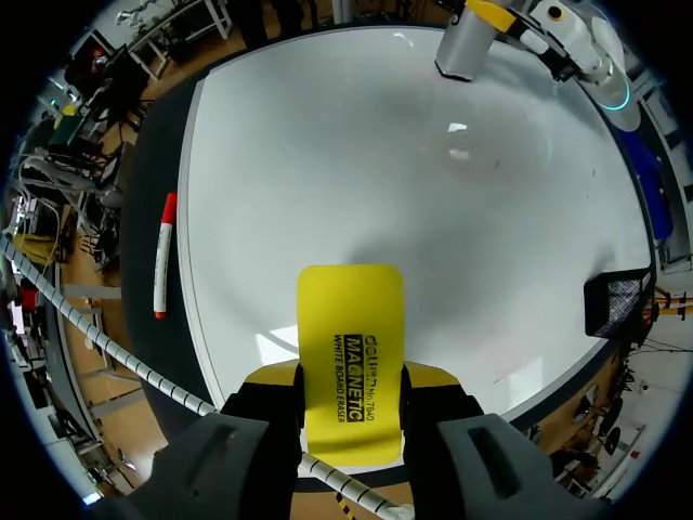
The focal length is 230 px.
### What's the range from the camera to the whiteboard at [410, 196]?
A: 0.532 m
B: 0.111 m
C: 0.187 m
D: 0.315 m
C

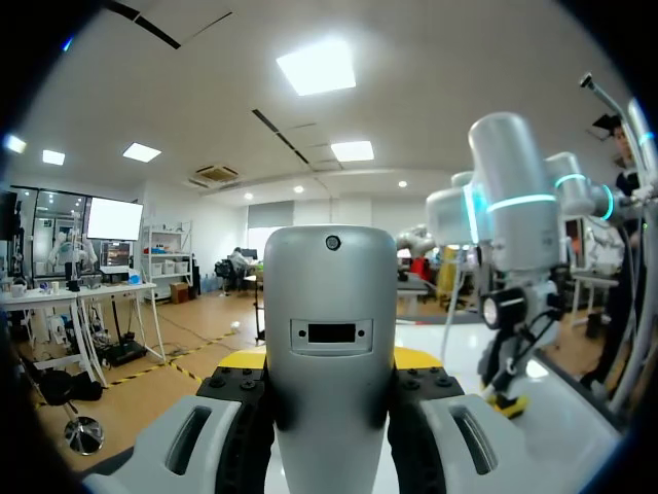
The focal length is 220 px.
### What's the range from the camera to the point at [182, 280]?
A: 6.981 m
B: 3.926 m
B

